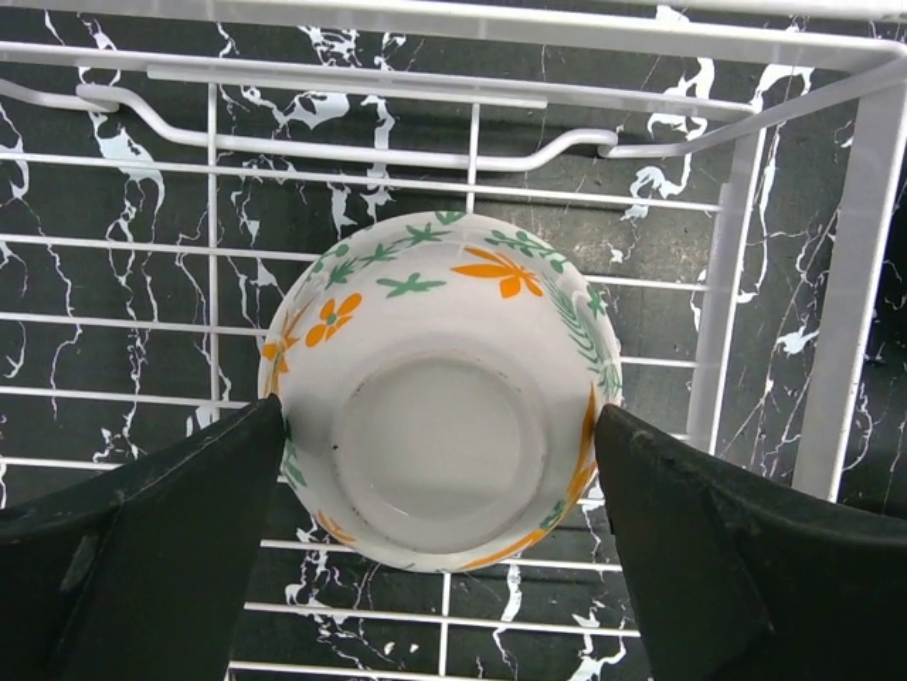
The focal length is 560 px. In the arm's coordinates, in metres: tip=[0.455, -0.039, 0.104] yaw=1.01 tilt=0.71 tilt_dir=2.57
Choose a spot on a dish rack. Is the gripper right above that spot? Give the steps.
Dish rack: pixel (873, 64)
Where the gripper would land: (436, 414)
Offset right in the image ≈ 0.092 m
Offset up in the image ≈ 0.081 m
Image right, in the arm's axes = (cos(yaw), sin(yaw)) = (cos(1.01), sin(1.01)) = (0.532, 0.847)
Image up, in the arm's axes = (-sin(yaw), cos(yaw)) = (-0.847, 0.532)
Move = offset right × image right + offset up × image up = 0.092 × (0.532, 0.847) + 0.081 × (-0.847, 0.532) = (-0.020, 0.121) m
Goal = tip + move = (0.455, -0.039) + (-0.020, 0.121) = (0.435, 0.082) m
Distance to move = √((-0.020)² + 0.121²) = 0.123 m
Lined up (within 0.02 m)? 0.123 ≥ 0.02, so no
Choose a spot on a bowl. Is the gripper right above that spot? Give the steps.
Bowl: pixel (442, 365)
Where the gripper would land: (436, 414)
Offset right in the image ≈ 0.002 m
Offset up in the image ≈ 0.016 m
Image right, in the arm's axes = (cos(yaw), sin(yaw)) = (cos(1.01), sin(1.01)) = (0.532, 0.847)
Image up, in the arm's axes = (-sin(yaw), cos(yaw)) = (-0.847, 0.532)
Move = offset right × image right + offset up × image up = 0.002 × (0.532, 0.847) + 0.016 × (-0.847, 0.532) = (-0.012, 0.010) m
Goal = tip + move = (0.455, -0.039) + (-0.012, 0.010) = (0.443, -0.029) m
Distance to move = √((-0.012)² + 0.010²) = 0.016 m
Lined up (within 0.02 m)? 0.016 < 0.02, so yes
